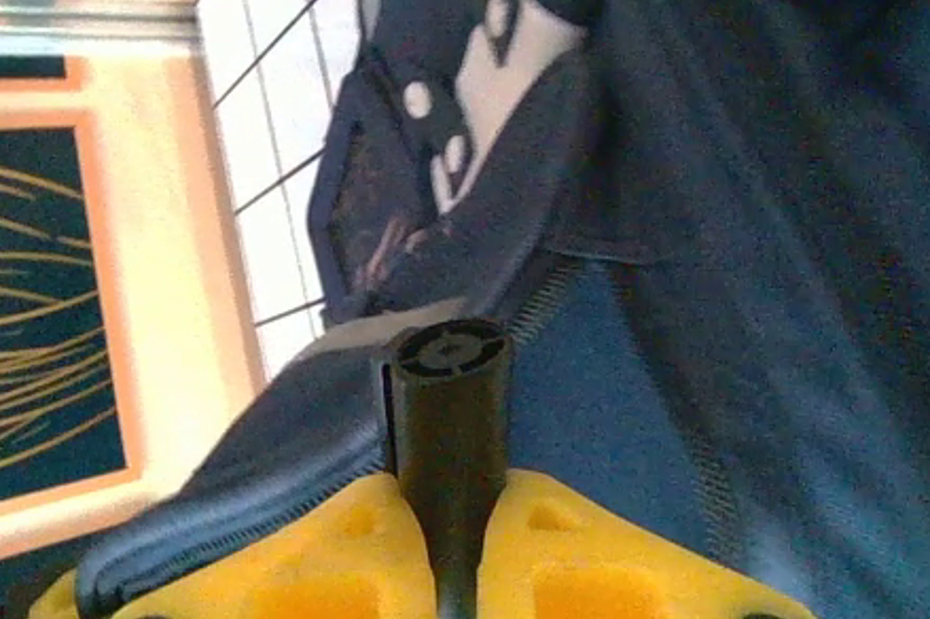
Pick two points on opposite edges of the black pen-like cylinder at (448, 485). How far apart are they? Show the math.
True span ~ 1.0 cm
Opposite edges: (399, 484), (503, 487)
Span in the image = sqrt((503 - 399)**2 + (487 - 484)**2) = 104 px
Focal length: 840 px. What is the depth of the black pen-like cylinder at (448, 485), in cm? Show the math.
Distance from the camera = focal length * true span / span in the image = 840 * 1.0 / 104 = 8.1 cm
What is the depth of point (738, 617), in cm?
6.2
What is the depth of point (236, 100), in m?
0.711
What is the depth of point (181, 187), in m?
0.786
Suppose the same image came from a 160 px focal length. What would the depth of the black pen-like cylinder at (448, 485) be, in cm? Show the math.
Distance from the camera = focal length * true span / span in the image = 160 * 1.0 / 104 = 1.5 cm
